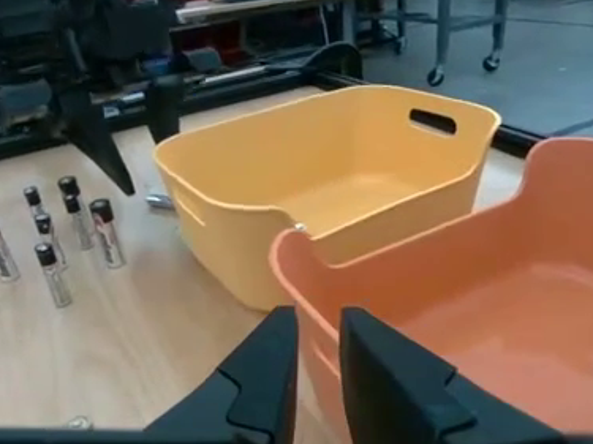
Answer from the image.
Turning the photo upside down by flipping it top to bottom, on which side would the battery at (101,214) appear, right or left?
Answer:
left
Where should a highlight box go to cover the battery at (101,214), right or left?
Answer:
left
